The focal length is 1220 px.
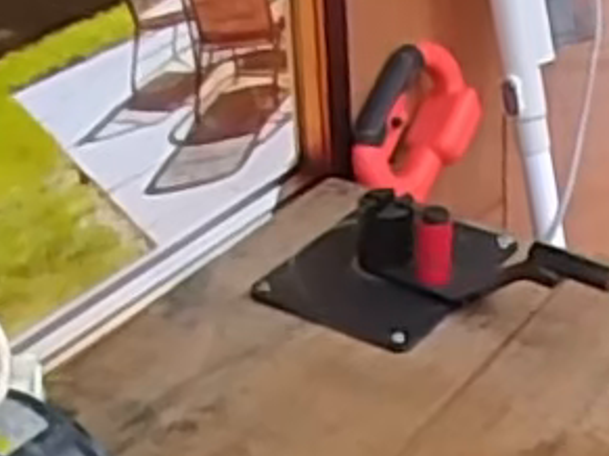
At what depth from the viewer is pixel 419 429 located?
0.893m

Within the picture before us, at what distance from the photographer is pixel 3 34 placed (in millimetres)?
846

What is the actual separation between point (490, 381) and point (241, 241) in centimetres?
29.0

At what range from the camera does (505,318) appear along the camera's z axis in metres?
0.993

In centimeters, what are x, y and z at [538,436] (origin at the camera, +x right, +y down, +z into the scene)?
(16.1, 14.3, 86.9)

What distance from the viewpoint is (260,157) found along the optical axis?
112.4 centimetres

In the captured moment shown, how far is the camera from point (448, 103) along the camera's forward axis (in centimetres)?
126.0

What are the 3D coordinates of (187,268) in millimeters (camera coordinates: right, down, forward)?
(-103, 36, 1073)

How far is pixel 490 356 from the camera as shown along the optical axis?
3.145ft

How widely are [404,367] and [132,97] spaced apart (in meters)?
0.300

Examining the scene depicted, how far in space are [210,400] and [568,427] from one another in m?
0.261

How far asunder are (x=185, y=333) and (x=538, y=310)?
0.286 metres

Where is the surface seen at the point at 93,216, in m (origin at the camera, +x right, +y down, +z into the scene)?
(-0.169, -0.009, 0.968)

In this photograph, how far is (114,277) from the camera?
100.3cm

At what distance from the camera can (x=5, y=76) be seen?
2.810 feet

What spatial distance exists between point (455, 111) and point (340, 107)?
130 millimetres

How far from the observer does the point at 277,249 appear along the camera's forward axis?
3.723 ft
